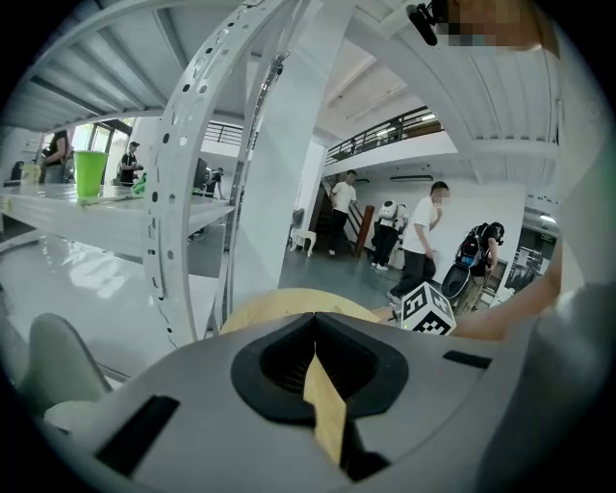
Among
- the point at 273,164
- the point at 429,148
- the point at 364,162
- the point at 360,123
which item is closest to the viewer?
the point at 273,164

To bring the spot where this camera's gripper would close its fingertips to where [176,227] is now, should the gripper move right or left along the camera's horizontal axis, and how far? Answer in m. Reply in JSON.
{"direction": "left", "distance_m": 0.154}

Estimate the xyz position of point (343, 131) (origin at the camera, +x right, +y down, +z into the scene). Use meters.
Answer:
(1.607, -5.465, 5.963)

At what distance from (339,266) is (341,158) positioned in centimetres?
446.2

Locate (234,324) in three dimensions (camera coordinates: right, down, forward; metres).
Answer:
(-0.231, 0.246, 0.379)

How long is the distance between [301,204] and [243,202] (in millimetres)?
2622

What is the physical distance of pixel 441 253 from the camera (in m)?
2.752

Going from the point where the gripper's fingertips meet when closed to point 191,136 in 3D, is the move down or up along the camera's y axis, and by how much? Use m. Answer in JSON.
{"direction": "up", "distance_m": 0.167}

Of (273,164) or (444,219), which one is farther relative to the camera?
(444,219)

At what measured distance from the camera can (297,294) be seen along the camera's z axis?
616 mm

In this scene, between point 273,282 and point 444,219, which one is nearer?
point 273,282

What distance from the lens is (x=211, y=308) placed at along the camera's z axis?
0.499 meters

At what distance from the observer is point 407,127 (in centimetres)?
255.0

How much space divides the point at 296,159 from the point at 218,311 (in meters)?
0.762

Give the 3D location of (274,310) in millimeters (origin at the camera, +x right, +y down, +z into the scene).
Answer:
(-130, 248, 498)

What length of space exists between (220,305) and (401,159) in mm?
3740

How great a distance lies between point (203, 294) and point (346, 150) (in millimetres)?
5998

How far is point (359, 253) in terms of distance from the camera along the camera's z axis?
11.614 ft

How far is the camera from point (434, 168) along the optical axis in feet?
8.611

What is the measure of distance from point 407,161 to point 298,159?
10.594ft

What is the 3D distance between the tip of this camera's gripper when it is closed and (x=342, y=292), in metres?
1.782

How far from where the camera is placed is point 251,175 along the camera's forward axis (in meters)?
0.533

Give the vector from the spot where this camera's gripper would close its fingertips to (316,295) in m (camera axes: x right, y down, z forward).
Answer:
(0.020, 0.186, 0.536)

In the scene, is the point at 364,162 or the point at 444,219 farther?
the point at 364,162

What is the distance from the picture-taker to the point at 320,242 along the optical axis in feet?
11.981

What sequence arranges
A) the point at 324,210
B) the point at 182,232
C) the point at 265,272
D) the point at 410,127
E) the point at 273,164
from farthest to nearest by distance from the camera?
the point at 324,210 → the point at 410,127 → the point at 265,272 → the point at 273,164 → the point at 182,232

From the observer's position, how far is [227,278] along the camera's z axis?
66.2 centimetres
